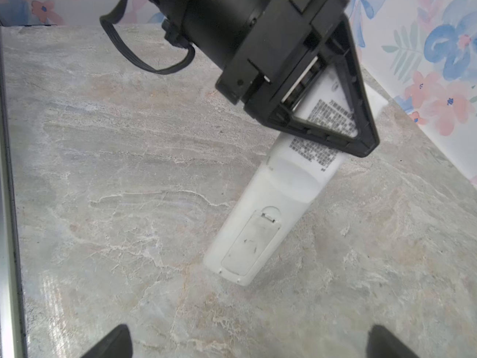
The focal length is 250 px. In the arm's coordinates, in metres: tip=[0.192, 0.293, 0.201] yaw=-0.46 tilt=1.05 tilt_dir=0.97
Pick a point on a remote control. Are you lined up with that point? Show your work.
Remote control: at (260, 222)
Spot straight below the gripper: (204, 356)
Offset right in the image ~ 0.025 m
Offset up in the image ~ 0.080 m
Image right, in the arm's axes = (cos(yaw), sin(yaw)) = (cos(-0.46), sin(-0.46)) = (0.896, -0.444)
Image up, in the arm's axes = (-sin(yaw), cos(yaw)) = (0.444, 0.896)
Move = offset right * image right + offset up * image up = 0.025 * (0.896, -0.444) + 0.080 * (0.444, 0.896) = (0.058, 0.061) m
Target = tip + move = (0.192, 0.293) + (0.058, 0.061) = (0.250, 0.354) m
Distance to move = sqrt(0.058**2 + 0.061**2) = 0.084 m
Lined up (within 0.02 m)? 0.084 >= 0.02, so no
